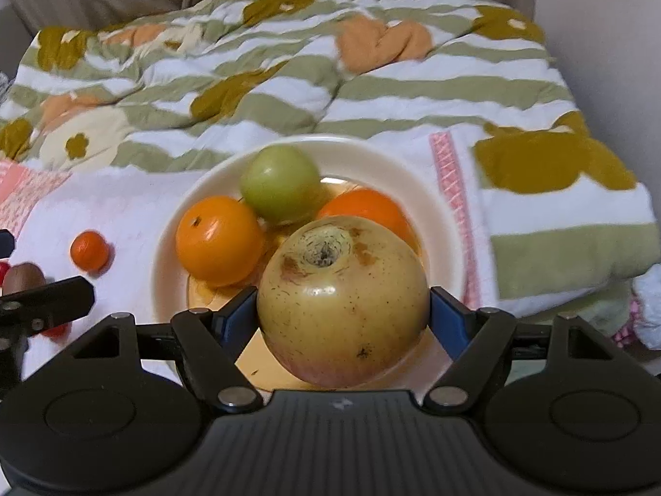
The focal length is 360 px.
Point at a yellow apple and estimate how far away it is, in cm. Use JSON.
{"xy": [344, 291], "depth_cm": 10.7}
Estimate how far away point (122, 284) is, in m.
0.248
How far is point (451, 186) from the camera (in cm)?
27.1
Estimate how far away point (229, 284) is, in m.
0.217
